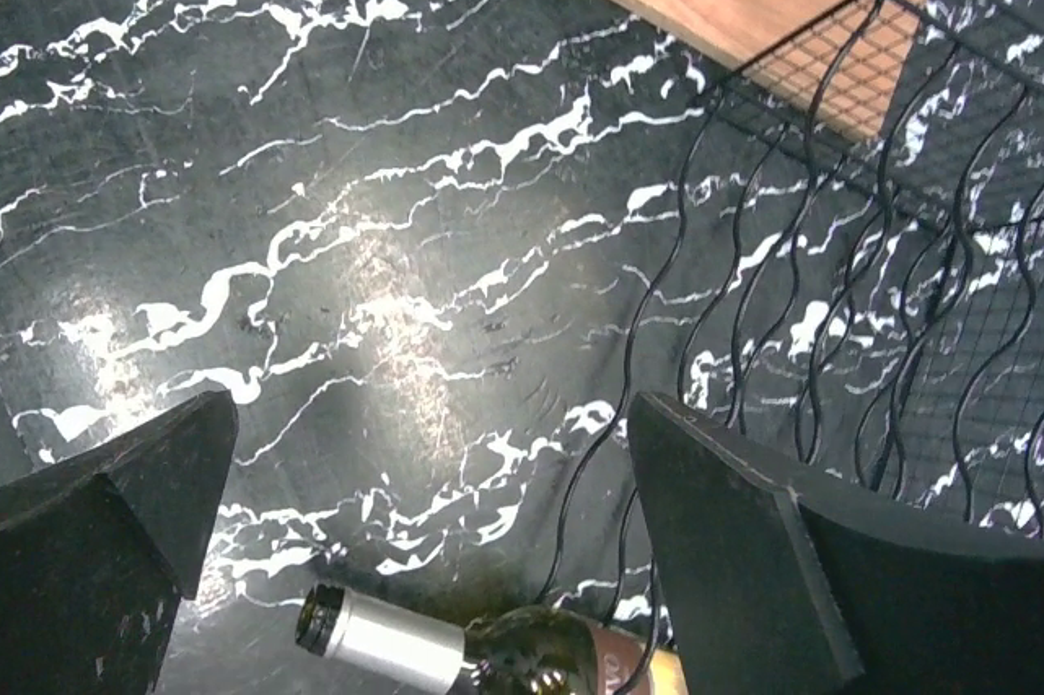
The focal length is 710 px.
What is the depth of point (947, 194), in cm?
43.6
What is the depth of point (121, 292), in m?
0.34
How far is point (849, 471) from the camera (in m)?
0.41
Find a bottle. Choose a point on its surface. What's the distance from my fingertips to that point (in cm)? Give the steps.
Where the fingertips would meet: pixel (430, 402), depth ≈ 14.9 cm
Bottle: pixel (536, 653), depth ≈ 30.7 cm
Forward = object depth - fingertip depth = 30.7 - 14.9 = 15.8 cm
Right of the fingertips ≈ 4.4 cm
Down from the fingertips ≈ 13.0 cm
Total distance = √(forward² + right² + down²) = √(15.8² + 4.4² + 13.0²) = 20.9 cm
